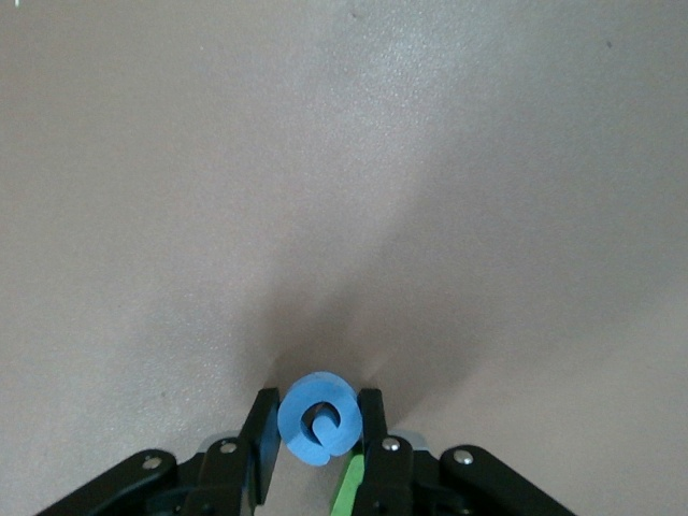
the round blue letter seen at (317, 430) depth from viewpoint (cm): 14.8
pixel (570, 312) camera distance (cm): 15.5
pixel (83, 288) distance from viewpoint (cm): 15.5
